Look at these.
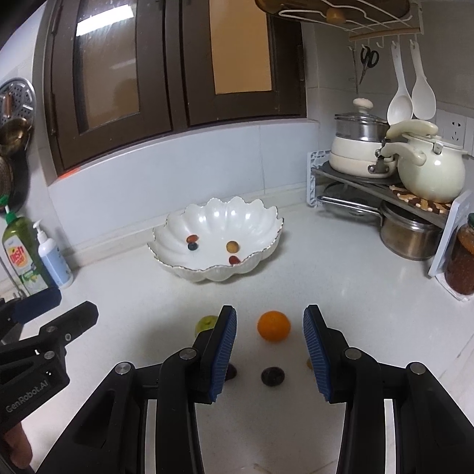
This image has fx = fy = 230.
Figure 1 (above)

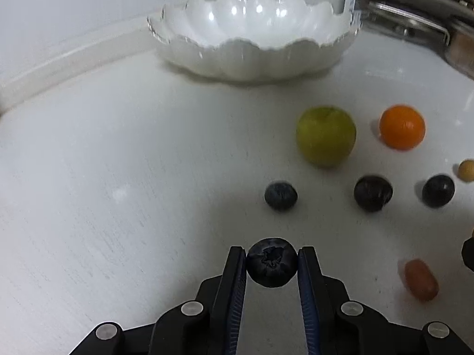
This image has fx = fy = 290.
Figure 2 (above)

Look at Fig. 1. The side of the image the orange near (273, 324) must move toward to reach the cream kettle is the right.
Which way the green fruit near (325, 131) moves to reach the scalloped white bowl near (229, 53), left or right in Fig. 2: left.
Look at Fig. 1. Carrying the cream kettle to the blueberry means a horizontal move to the left in the frame.
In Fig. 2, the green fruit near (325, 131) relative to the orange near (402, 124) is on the left.
